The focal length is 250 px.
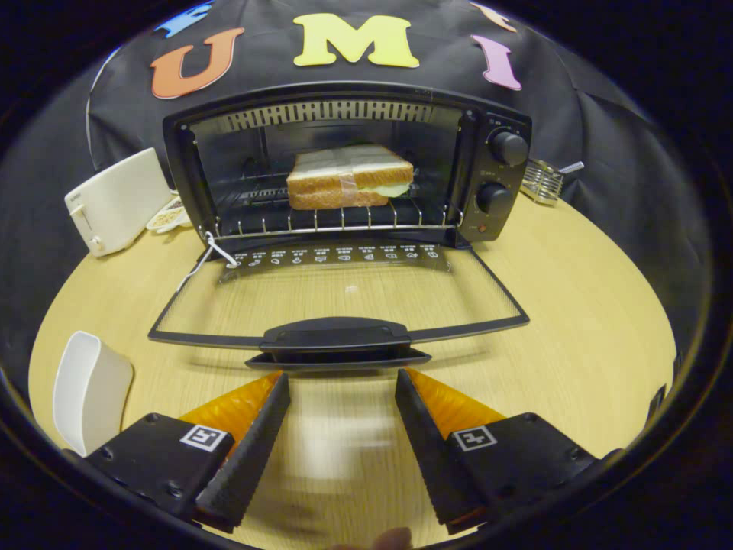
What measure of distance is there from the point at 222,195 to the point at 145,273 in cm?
17.3

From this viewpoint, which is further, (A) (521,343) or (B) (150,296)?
(B) (150,296)

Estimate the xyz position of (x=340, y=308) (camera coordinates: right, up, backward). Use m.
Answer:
(-0.022, -0.032, -0.208)

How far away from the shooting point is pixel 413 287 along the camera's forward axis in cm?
23.0

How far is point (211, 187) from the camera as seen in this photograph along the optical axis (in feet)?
0.640

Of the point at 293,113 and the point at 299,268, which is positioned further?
the point at 299,268

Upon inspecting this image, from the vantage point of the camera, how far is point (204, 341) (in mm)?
131

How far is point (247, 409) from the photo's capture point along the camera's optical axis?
9.1 cm

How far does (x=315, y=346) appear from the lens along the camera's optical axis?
0.128 metres

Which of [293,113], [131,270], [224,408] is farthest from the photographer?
[131,270]

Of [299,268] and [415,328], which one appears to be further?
[299,268]

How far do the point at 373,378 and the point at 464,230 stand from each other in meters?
0.188

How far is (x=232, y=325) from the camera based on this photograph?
185mm

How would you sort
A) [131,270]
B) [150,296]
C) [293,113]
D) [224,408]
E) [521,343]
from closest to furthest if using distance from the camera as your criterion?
[224,408] < [293,113] < [521,343] < [150,296] < [131,270]

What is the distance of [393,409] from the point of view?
0.457 feet

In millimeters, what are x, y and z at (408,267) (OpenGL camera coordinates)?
(42, 9, -252)

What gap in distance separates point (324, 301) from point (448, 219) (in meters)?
0.151

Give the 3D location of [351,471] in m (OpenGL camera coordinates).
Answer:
(-0.005, -0.132, -0.102)

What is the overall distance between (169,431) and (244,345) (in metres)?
0.082

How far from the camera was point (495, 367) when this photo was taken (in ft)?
0.536

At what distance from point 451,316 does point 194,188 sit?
26.8cm

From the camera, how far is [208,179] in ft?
0.612

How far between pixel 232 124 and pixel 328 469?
0.978 ft
